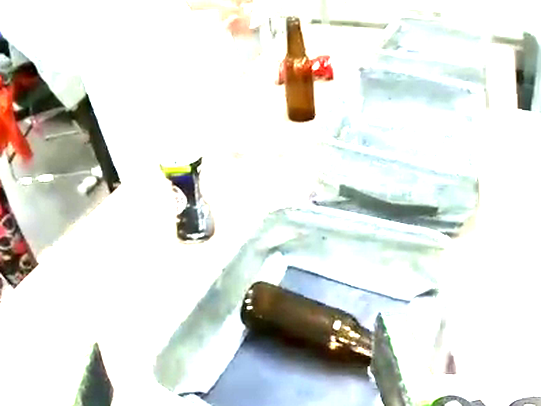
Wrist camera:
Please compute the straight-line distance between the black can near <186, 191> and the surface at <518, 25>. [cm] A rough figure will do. About 179 centimeters, straight-line.
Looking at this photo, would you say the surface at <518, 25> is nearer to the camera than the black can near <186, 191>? Nope.
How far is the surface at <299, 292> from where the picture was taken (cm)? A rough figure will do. Close to 56 centimeters.
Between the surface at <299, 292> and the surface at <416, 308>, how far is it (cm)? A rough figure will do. Just about 14 centimeters.
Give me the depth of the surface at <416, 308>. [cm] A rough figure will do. The camera is 52 centimeters from the surface at <416, 308>.
